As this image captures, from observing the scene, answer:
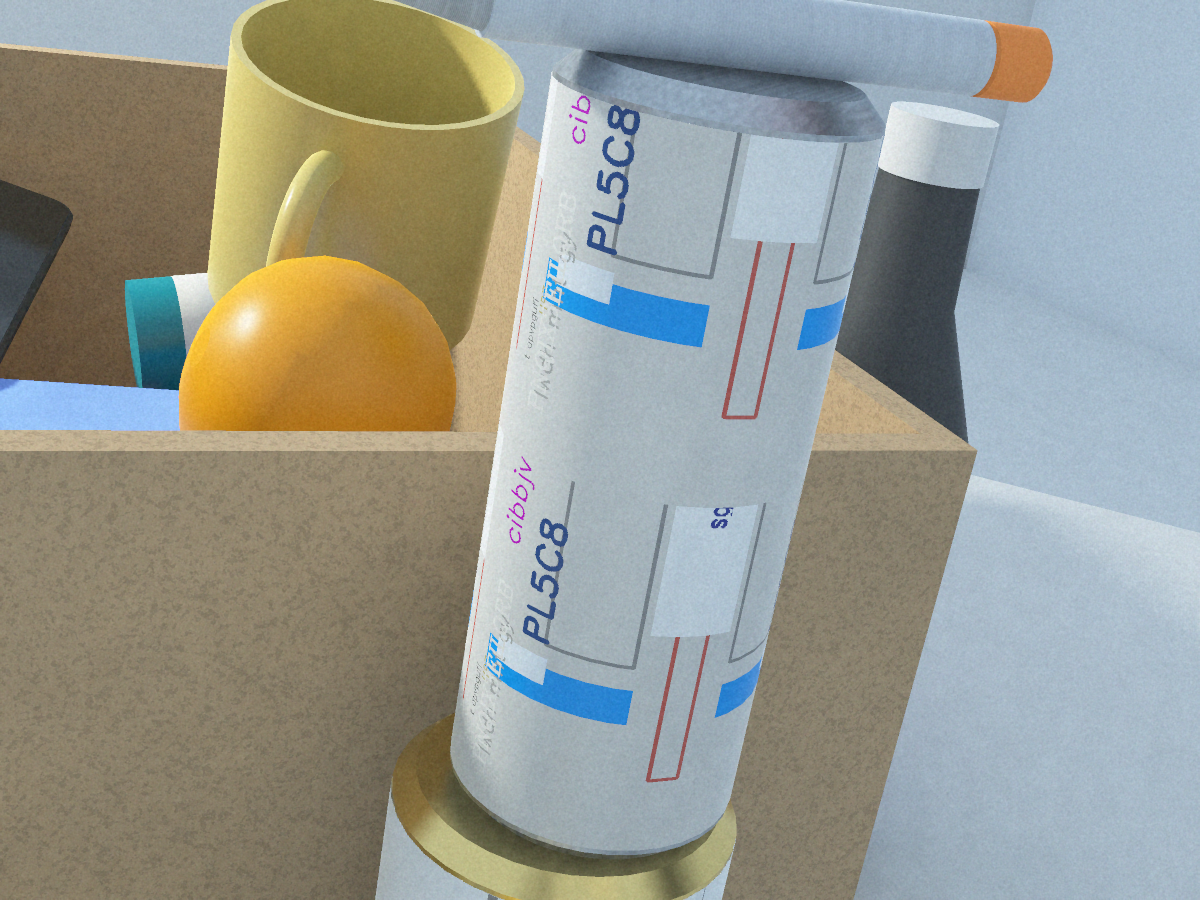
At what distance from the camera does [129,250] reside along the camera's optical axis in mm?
656

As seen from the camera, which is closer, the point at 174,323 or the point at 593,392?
the point at 593,392

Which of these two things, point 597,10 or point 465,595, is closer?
point 597,10

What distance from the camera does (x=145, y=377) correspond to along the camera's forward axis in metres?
0.515

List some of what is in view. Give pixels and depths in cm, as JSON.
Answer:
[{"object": "can", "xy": [654, 440], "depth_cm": 23.7}]

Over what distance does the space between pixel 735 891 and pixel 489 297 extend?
0.310 meters

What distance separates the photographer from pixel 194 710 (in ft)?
1.009

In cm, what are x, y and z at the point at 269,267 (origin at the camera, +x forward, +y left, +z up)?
(39.3, 8.4, 4.6)

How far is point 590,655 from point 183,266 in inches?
18.35

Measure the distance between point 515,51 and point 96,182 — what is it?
2.684m

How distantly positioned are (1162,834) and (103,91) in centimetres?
49.2

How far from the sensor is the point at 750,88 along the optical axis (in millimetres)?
227

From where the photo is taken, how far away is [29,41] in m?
2.698

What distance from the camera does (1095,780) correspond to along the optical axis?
563 millimetres

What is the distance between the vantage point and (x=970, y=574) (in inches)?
28.10

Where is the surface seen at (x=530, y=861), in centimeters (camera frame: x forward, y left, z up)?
(26.7, 1.2, -7.1)

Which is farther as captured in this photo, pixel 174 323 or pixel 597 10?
pixel 174 323

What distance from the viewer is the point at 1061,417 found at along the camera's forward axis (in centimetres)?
315.4
